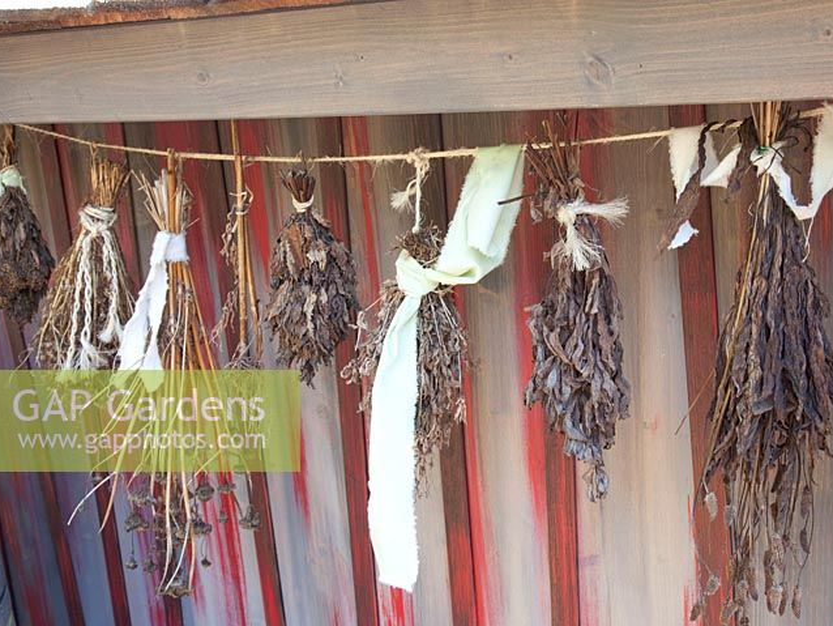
Input: Report the depth value at the horizontal rope.
Output: About 2.25 meters
Input: distance from the white fabric ribbon @ (400, 353) to the dried herb bunch @ (770, 409)?
Output: About 0.57 meters
Input: Could you estimate how far the dried herb bunch @ (770, 409) is from the camera?
Output: About 1.76 meters
